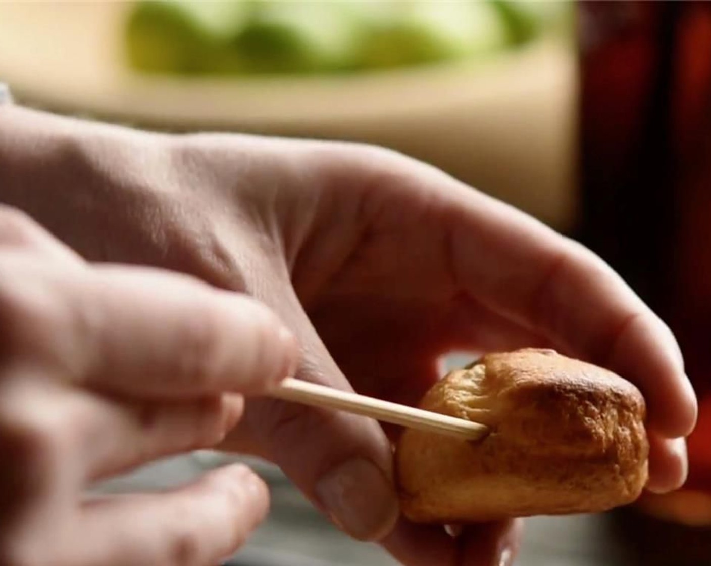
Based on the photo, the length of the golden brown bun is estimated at 4.9 centimetres.
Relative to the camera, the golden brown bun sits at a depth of 33.7 centimetres.
